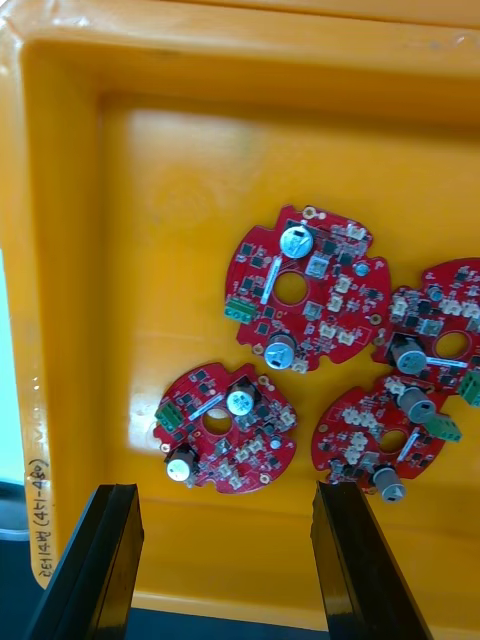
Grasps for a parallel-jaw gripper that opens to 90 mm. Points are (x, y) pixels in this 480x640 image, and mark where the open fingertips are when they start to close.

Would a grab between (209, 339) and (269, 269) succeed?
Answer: Yes

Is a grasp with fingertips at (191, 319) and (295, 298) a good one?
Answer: Yes

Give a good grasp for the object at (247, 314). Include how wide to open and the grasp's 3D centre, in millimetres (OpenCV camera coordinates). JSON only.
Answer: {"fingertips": [[237, 333], [246, 283]], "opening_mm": 31, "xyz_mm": [6, -1, 229]}

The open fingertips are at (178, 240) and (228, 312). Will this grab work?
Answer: No

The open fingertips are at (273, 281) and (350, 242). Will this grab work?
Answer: No

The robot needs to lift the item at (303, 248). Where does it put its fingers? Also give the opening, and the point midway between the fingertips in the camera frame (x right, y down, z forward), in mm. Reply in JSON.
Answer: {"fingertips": [[262, 234], [332, 245]], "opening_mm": 37, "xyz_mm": [36, -38, 212]}

